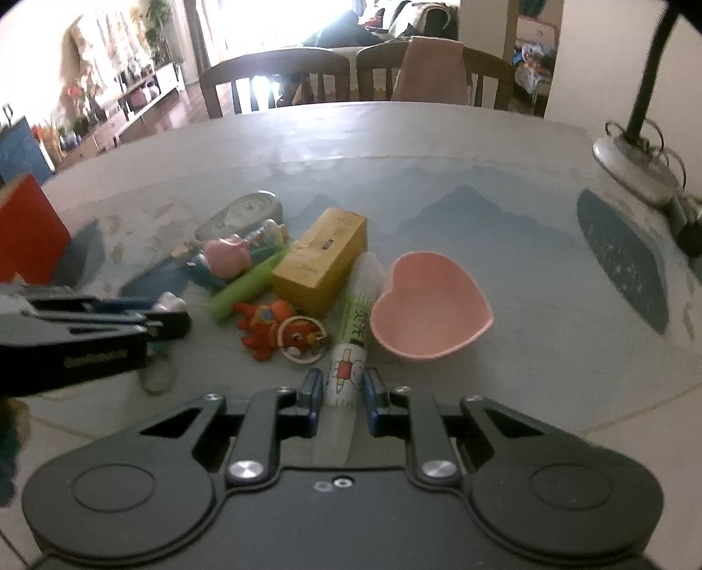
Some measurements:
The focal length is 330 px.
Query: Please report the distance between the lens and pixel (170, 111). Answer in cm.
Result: 271.5 cm, roughly.
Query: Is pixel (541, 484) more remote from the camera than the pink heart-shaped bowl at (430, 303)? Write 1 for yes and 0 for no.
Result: 0
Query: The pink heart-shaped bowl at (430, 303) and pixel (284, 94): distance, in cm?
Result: Close to 240.1 cm.
